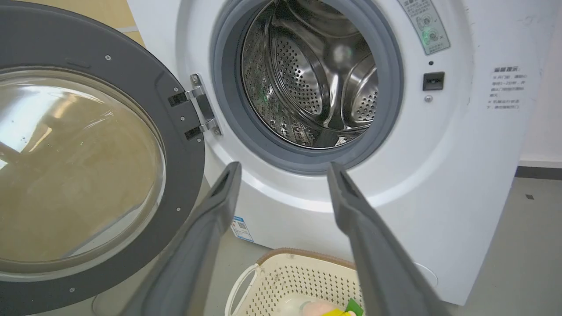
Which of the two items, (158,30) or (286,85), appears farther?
(286,85)

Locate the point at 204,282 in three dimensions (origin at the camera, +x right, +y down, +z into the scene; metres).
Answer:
(-0.023, 0.039, 0.067)

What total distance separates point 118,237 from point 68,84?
0.862 ft

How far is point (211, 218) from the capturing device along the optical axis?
7.8 cm

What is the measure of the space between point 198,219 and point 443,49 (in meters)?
0.306

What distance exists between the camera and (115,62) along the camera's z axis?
1.087ft

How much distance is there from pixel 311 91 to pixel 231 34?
407 millimetres

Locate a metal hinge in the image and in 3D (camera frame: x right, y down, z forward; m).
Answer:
(203, 108), at (-0.164, -0.105, 0.463)

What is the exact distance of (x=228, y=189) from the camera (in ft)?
0.297

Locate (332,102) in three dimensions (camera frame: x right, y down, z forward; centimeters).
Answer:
(17.7, -18.2, 72.2)

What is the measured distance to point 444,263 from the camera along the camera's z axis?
1.228 ft

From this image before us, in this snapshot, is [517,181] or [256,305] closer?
[256,305]

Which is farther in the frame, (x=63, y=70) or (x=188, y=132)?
(x=188, y=132)

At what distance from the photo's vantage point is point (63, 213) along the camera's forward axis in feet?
1.057

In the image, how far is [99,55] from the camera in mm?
315

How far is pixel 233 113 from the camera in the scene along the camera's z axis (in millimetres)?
453

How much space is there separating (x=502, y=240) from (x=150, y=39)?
953mm

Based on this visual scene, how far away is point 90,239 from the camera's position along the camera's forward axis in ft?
1.150
